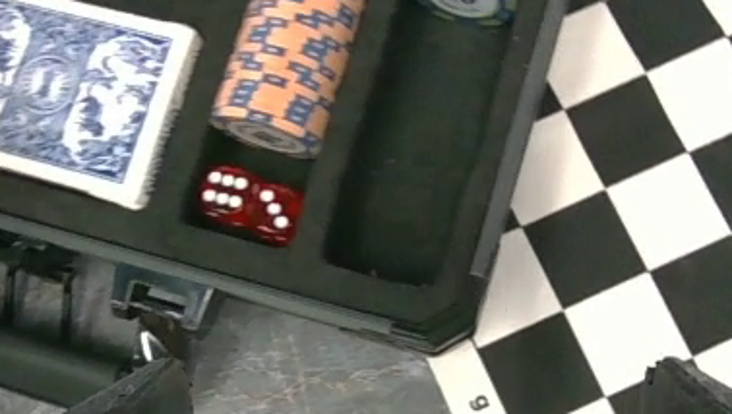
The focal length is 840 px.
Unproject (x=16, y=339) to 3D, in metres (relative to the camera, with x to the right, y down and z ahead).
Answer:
(-0.131, 0.051, 0.322)

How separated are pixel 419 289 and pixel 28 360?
0.153 m

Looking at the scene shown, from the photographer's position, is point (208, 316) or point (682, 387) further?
point (208, 316)

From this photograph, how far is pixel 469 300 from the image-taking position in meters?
0.276

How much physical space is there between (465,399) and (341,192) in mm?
94

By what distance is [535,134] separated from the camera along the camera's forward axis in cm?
34.1

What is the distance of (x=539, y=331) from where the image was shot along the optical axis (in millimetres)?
320

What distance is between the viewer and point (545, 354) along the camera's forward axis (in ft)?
1.041

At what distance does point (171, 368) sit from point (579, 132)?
0.240m

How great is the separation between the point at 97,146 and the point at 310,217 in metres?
0.078

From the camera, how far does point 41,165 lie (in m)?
0.299

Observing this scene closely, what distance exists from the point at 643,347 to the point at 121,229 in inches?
7.78

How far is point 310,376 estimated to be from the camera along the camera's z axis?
32.7 cm

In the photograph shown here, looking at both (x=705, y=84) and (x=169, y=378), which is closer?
(x=169, y=378)

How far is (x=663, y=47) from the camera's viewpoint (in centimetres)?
34.4

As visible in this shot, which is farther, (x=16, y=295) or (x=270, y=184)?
(x=16, y=295)

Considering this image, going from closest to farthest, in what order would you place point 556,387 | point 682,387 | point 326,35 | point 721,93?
point 682,387 < point 326,35 < point 556,387 < point 721,93

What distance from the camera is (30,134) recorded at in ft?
0.992

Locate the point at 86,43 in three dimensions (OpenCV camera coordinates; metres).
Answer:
(-0.098, -0.057, 0.309)

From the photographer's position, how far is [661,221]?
0.325 metres

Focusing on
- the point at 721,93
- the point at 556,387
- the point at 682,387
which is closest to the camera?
the point at 682,387

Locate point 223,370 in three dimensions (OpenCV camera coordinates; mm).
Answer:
(-56, 65, 332)

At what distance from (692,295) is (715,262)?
1.6 centimetres
